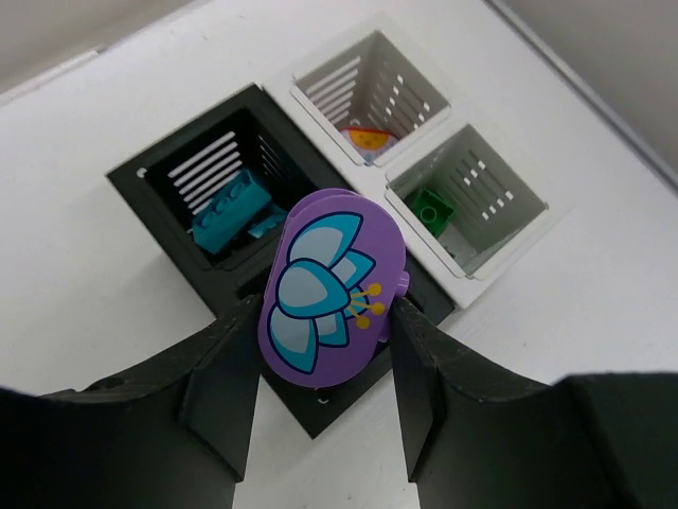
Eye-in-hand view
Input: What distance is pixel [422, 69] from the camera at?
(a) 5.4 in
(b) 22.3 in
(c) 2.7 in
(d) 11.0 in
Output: d
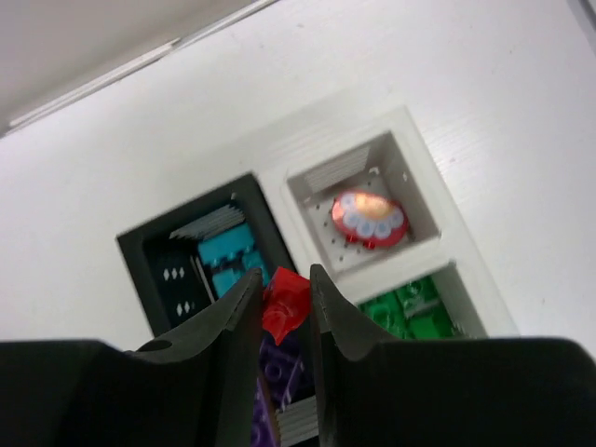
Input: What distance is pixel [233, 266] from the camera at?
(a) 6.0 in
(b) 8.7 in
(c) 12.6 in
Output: c
